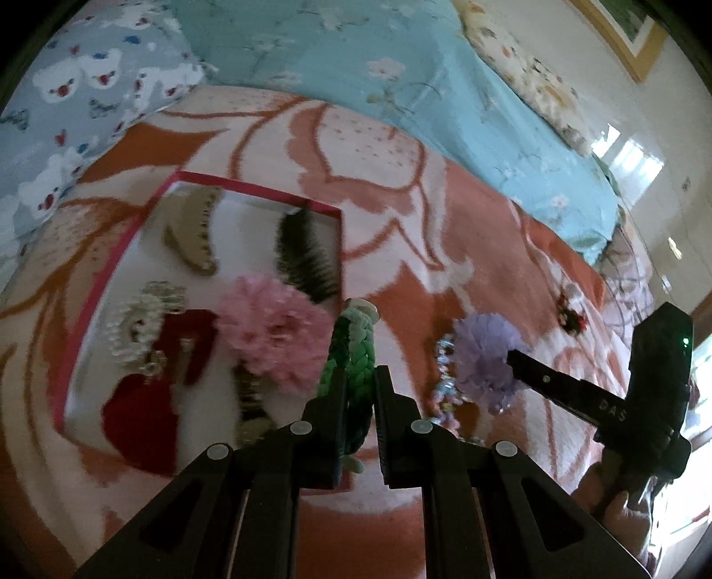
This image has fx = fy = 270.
Where in the image do you see the red-rimmed shallow box, and how far from the camera (in cm)?
[249, 189], 31.0 centimetres
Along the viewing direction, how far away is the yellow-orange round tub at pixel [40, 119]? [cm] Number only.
Not in the image
What distance separates the surface at [383, 119] from the camera? [cm] Number only.
49.7
